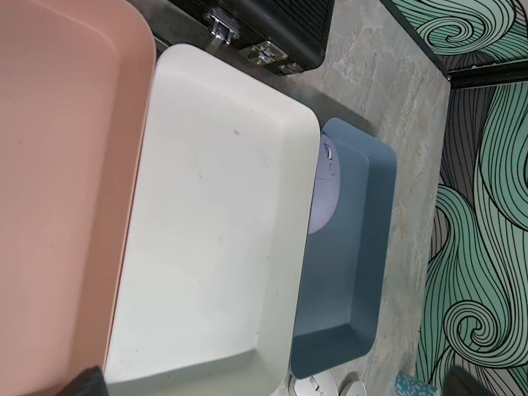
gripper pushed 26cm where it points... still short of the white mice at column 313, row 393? No.
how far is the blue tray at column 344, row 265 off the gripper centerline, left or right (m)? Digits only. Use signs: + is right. +0.101
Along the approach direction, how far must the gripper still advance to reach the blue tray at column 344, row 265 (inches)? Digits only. 12.6
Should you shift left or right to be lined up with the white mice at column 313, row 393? right
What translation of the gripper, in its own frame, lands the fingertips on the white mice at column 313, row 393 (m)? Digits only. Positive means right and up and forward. +0.050, -0.306, +0.198
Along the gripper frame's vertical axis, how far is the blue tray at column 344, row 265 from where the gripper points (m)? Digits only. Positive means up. -0.222
